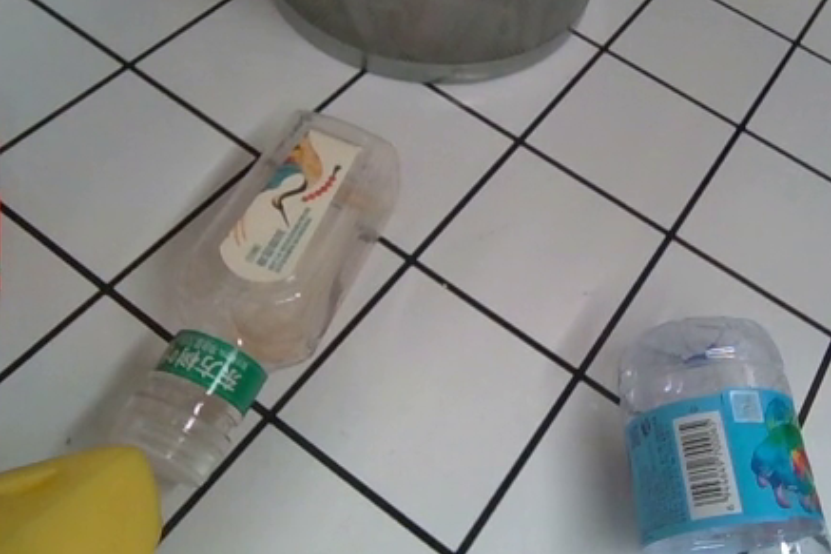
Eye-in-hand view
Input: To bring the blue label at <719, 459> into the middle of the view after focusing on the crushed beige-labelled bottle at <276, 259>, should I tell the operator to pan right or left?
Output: right
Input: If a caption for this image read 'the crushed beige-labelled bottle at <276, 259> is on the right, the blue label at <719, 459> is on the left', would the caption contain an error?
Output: yes
